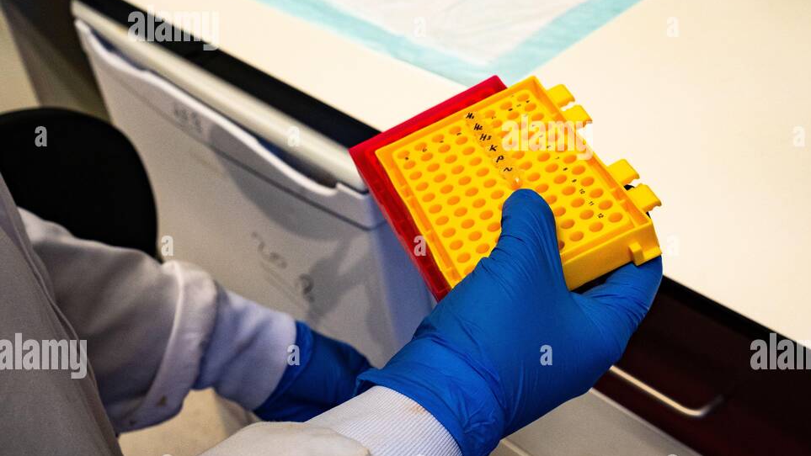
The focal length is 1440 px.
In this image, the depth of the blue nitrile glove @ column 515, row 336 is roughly 37.5 inches.
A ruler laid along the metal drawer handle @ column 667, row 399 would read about 3.5 inches.
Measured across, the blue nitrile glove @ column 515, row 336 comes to 4.1 inches.
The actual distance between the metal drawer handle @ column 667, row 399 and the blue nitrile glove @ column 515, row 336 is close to 11.2 inches.
